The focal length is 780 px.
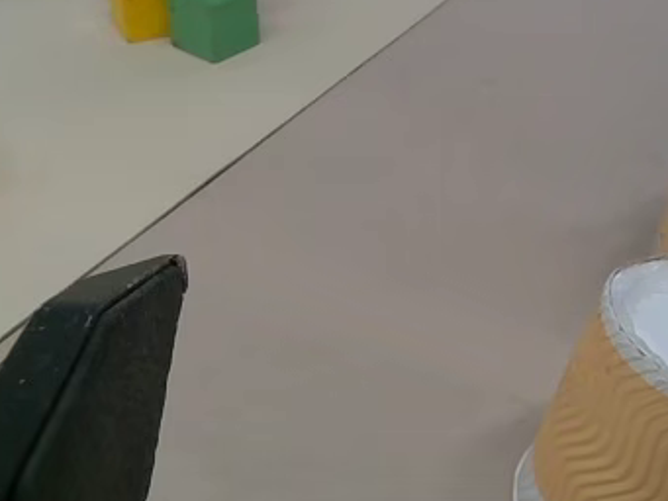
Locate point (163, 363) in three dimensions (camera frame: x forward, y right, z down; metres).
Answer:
(0.094, -0.020, 0.013)

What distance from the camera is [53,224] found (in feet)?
1.191

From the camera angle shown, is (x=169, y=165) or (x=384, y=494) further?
(x=169, y=165)

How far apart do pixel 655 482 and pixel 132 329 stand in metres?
0.161

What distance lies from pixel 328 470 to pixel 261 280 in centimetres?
9.9

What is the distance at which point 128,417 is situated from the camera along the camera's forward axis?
8.2 cm

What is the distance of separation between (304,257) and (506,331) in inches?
3.70

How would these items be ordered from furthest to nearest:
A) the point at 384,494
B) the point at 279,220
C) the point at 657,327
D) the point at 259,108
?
the point at 259,108, the point at 279,220, the point at 384,494, the point at 657,327

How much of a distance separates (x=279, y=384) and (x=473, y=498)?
0.081 m

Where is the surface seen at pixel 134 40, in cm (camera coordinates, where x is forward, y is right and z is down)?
(51.2, -13.0, -13.8)

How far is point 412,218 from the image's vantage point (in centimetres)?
36.6

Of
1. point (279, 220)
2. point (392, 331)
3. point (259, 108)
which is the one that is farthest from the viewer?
point (259, 108)

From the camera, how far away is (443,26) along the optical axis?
0.543 meters

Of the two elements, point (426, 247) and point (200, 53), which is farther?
point (200, 53)

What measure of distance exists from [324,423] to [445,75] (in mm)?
280

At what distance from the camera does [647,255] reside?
0.342m

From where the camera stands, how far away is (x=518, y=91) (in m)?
0.467

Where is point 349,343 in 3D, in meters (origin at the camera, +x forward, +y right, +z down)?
(0.304, 0.006, 0.036)

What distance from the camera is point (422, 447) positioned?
0.266 meters

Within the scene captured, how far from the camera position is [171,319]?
9.7 centimetres

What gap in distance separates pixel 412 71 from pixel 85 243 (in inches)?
9.32

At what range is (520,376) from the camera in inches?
11.38

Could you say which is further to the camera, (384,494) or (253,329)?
(253,329)
